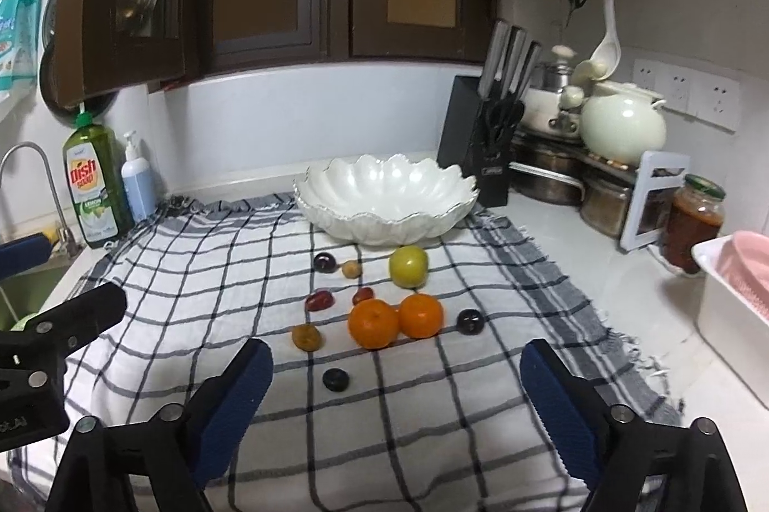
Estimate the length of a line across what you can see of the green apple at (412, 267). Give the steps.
True span ≈ 4.4 cm
Endpoints: (388, 267), (428, 267)
Apparent span = 428 − 388 = 40 px
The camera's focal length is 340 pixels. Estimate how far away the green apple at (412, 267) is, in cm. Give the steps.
Distance = focal length × true span ÷ apparent span = 340 × 4.4 ÷ 40 = 37.4 cm
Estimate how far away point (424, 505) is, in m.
0.18
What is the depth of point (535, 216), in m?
0.58
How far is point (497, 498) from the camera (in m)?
0.17
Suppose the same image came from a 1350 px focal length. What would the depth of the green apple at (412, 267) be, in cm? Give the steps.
Distance = focal length × true span ÷ apparent span = 1350 × 4.4 ÷ 40 = 148.5 cm
